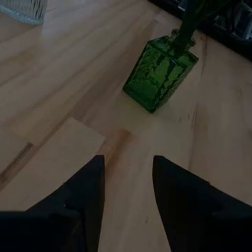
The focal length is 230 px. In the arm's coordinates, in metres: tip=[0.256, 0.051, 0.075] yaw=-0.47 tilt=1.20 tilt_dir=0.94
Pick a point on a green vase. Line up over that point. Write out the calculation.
Green vase: at (159, 70)
Spot straight below the gripper: (80, 231)
Error right in the picture ≈ 0.057 m
Error up in the picture ≈ 0.168 m
Picture right, in the arm's axes = (cos(yaw), sin(yaw)) = (cos(-0.47), sin(-0.47)) = (0.892, -0.453)
Picture up, in the arm's axes = (-sin(yaw), cos(yaw)) = (0.453, 0.892)
Move = error right * picture right + error up * picture up = 0.057 * (0.892, -0.453) + 0.168 * (0.453, 0.892) = (0.127, 0.124) m
Target = tip + move = (0.256, 0.051) + (0.127, 0.124) = (0.383, 0.175) m
Length of the move = sqrt(0.127^2 + 0.124^2) = 0.177 m
Lined up to begin with (within 0.02 m)? 0.177 >= 0.02, so no
